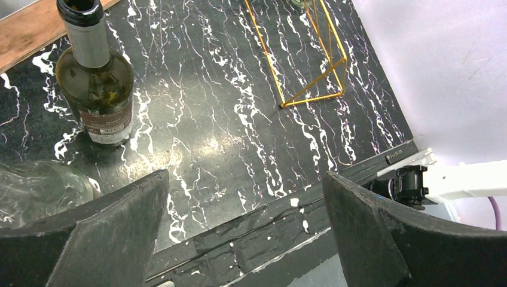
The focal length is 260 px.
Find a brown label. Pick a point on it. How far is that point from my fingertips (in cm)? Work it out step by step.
Where the fingertips would meet: pixel (244, 176), depth ≈ 14.9 cm
Brown label: pixel (110, 124), depth ≈ 32.2 cm
Ahead = object depth - fingertip depth = 32.2 - 14.9 = 17.3 cm
Right of the fingertips ≈ -17.1 cm
Down from the fingertips ≈ -4.5 cm
Distance = √(ahead² + right² + down²) = √(17.3² + (-17.1)² + (-4.5)²) = 24.7 cm
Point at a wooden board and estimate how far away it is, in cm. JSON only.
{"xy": [32, 27], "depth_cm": 41.6}
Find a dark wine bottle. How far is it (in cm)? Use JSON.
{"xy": [94, 69], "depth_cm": 24.0}
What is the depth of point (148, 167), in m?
0.446
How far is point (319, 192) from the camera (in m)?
0.586
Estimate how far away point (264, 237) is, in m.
0.501
